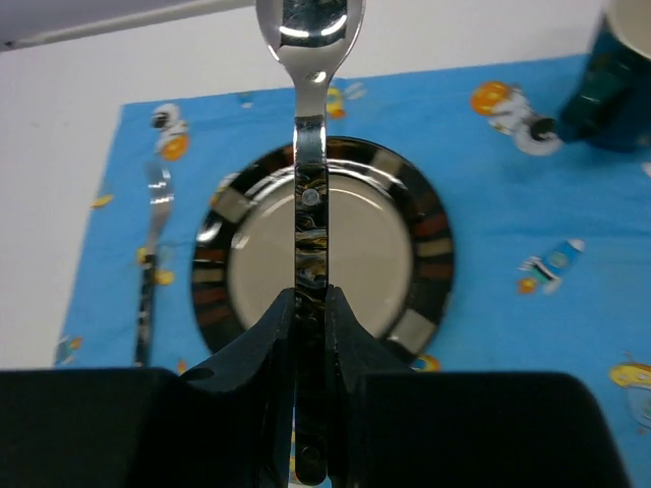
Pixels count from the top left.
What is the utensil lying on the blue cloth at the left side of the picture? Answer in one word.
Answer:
Fork
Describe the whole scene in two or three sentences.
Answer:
A black gripper at the bottom holds a shiny spoon in front of the camera. Behind it, a round plate with a dark patterned rim sits on a blue cloth with cartoon space pictures, with a fork to its left. A dark mug stands at the upper right, and a white surface shows around the cloth.
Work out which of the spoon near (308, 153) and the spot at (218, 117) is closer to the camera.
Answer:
spoon near (308, 153)
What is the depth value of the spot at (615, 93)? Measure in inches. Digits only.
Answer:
10
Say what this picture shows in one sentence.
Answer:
A gripper holds a spoon upright over a table set with a dark-rimmed plate, a fork and a dark mug on a blue patterned mat.
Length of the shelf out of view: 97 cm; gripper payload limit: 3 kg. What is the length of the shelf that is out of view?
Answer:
97 cm
